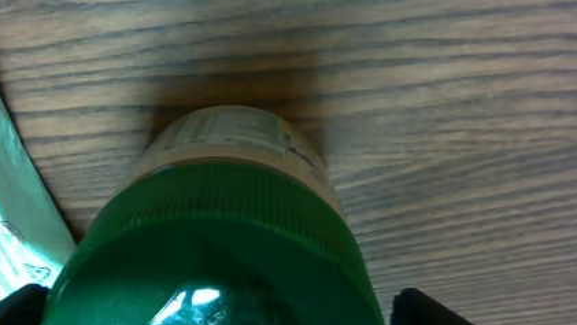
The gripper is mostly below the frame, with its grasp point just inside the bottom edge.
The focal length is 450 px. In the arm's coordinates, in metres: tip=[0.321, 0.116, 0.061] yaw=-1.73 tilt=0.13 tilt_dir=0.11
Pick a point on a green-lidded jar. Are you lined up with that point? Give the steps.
Green-lidded jar: at (213, 299)
Where the gripper would land: (225, 309)
Offset right in the image ~ -0.001 m
Offset up in the image ~ 0.016 m
Image right, in the arm's axes = (cos(yaw), sin(yaw)) = (cos(-1.73), sin(-1.73)) = (-0.159, -0.987)
Image up, in the arm's axes = (-sin(yaw), cos(yaw)) = (0.987, -0.159)
Move = offset right * image right + offset up * image up = -0.001 * (-0.159, -0.987) + 0.016 * (0.987, -0.159) = (0.016, -0.002) m
New position = tip + move = (0.321, 0.116) + (0.016, -0.002) = (0.337, 0.114) m
Length of the move = sqrt(0.016**2 + (-0.002)**2) = 0.016 m
Lined up (within 0.02 m)? 0.016 < 0.02, so yes
